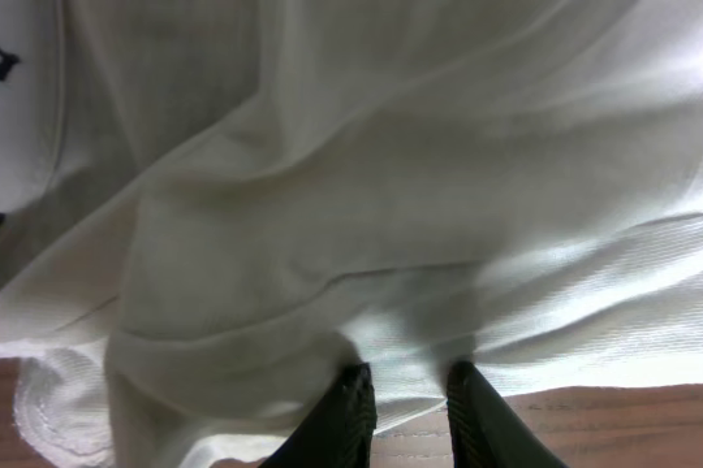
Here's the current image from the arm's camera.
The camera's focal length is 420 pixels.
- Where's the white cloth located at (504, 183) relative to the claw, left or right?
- right
